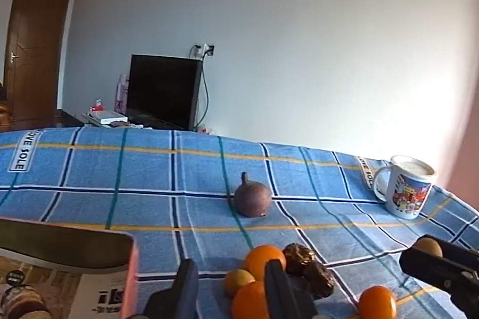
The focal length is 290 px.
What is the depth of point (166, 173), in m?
0.401
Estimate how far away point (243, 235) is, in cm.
33.0
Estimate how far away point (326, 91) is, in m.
1.253
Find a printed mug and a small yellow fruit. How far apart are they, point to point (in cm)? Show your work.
Printed mug: pixel (412, 177), depth ≈ 42.7 cm
Small yellow fruit: pixel (239, 277), depth ≈ 23.3 cm
Difference across the image ≈ 32.3 cm
Depth difference = 42.7 − 23.3 = 19.4 cm
Total distance = √(difference across the image² + depth difference²) = √(32.3² + 19.4²) = 37.7 cm
